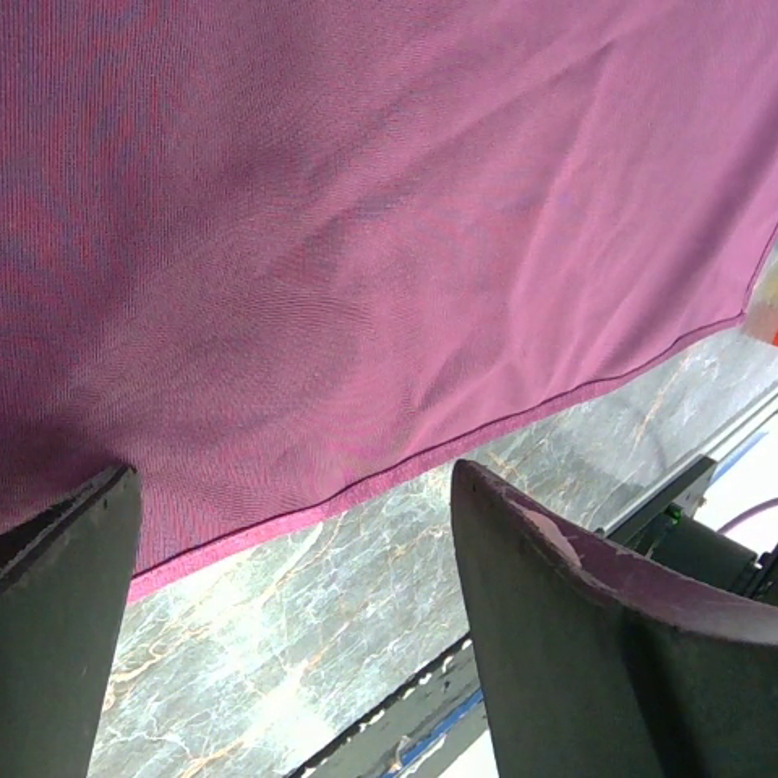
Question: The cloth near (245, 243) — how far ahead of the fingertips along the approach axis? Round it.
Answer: 4cm in the pointing direction.

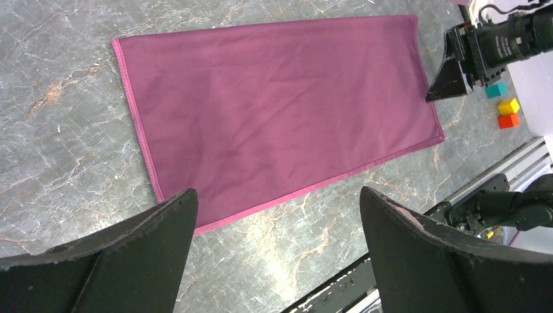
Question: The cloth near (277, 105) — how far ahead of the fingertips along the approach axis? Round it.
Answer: 22cm in the pointing direction.

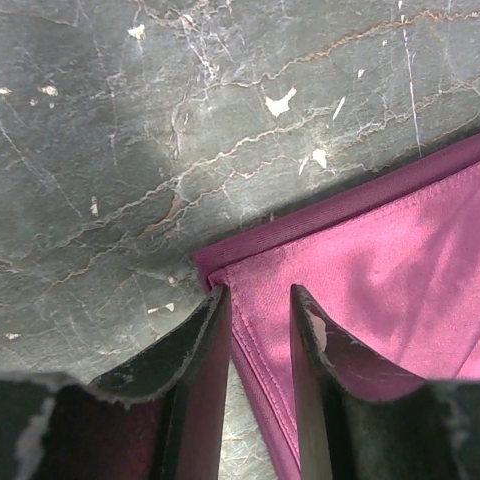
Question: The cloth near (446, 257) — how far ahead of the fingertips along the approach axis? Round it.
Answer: 4cm in the pointing direction.

